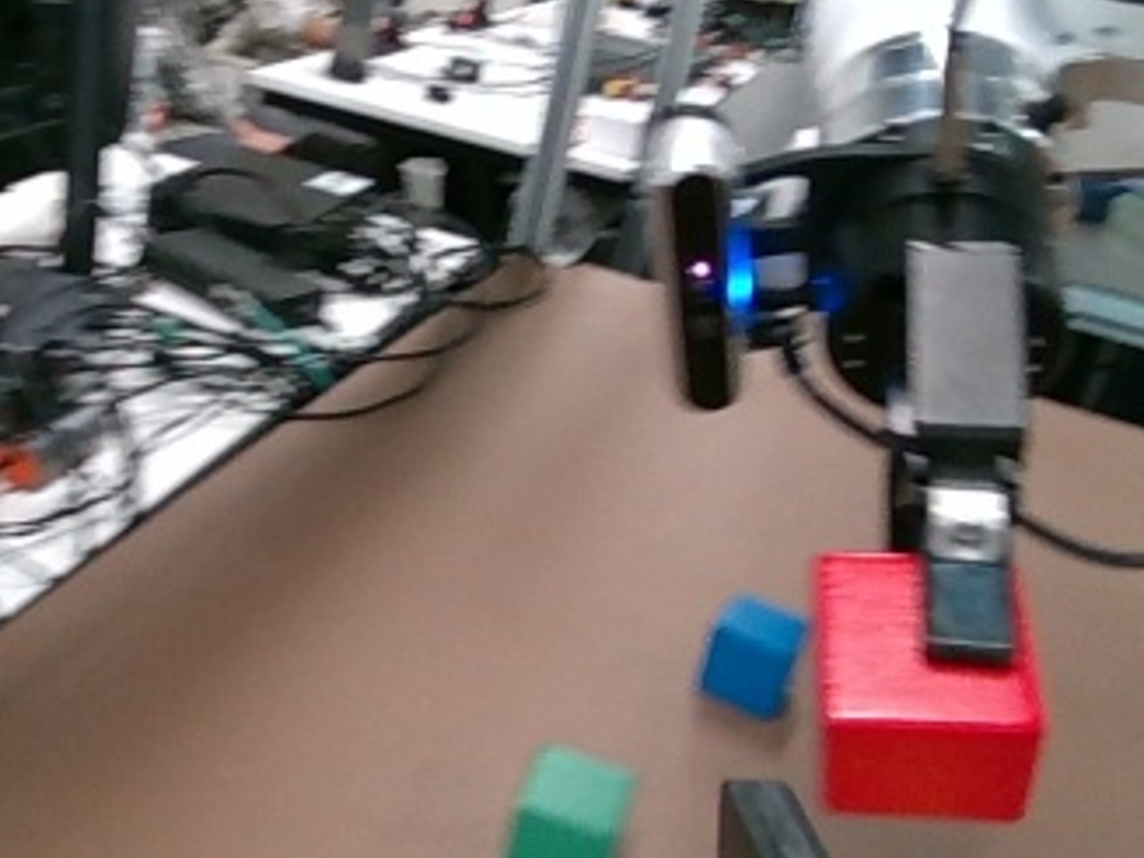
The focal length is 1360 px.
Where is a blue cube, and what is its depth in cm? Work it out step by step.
Pixel: (757, 642)
Opposite edges: (738, 707), (766, 602)
Span in the image = sqrt((766 - 738)**2 + (707 - 602)**2) = 109 px
Physical span ~ 6.4 cm
Distance = focal length * physical span / span in the image = 1360 * 6.4 / 109 = 79.9 cm
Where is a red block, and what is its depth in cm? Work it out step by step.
Pixel: (928, 737)
Opposite edges: (820, 686), (1037, 686)
Span in the image = 1037 - 820 = 217 px
Physical span ~ 5.4 cm
Distance = focal length * physical span / span in the image = 1360 * 5.4 / 217 = 33.8 cm
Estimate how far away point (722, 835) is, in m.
0.144
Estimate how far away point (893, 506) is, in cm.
41.0
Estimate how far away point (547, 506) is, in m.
1.023
